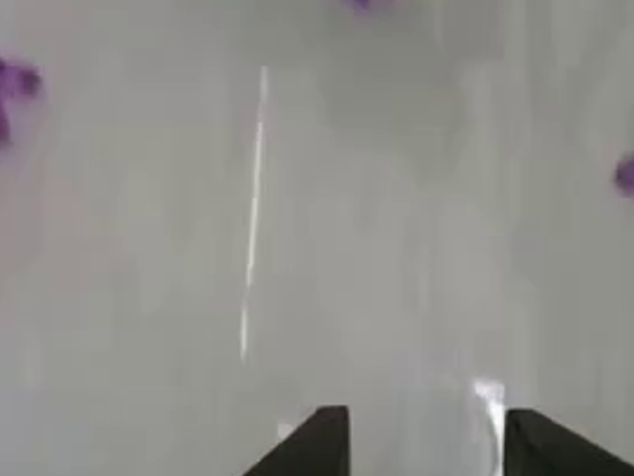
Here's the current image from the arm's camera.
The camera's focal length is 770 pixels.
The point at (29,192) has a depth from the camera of 28.1 cm.
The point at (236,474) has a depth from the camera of 23.9 cm.
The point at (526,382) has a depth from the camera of 24.1 cm.
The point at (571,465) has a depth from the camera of 8.2 cm.
